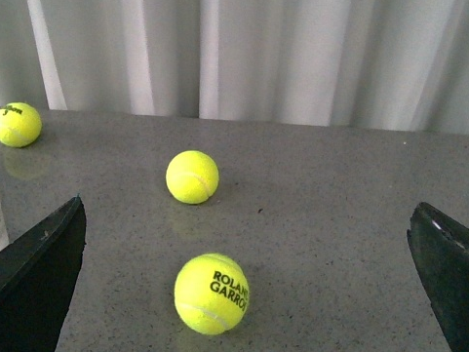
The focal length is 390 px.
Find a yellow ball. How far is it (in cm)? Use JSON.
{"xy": [212, 290], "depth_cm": 32.8}
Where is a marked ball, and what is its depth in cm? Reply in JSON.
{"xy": [17, 123], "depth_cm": 57.8}
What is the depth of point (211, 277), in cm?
33.4
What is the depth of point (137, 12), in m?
0.61
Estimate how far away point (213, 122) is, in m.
0.70
